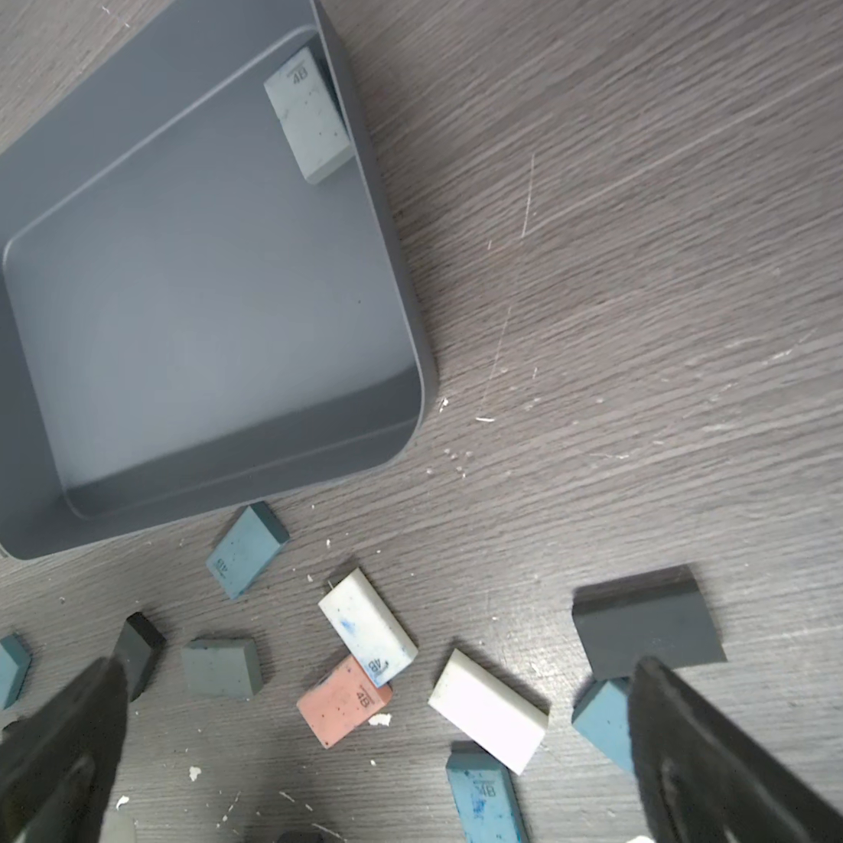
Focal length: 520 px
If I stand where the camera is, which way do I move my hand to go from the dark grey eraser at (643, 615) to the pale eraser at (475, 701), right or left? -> left
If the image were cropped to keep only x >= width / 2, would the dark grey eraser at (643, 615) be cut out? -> no
